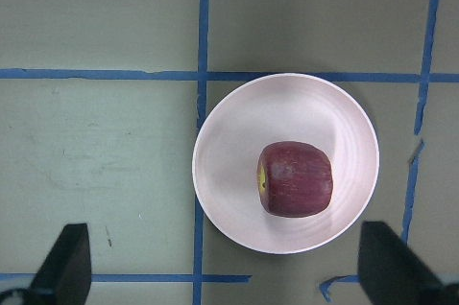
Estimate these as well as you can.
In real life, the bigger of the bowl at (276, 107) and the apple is the bowl.
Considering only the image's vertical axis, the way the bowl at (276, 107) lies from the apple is up.
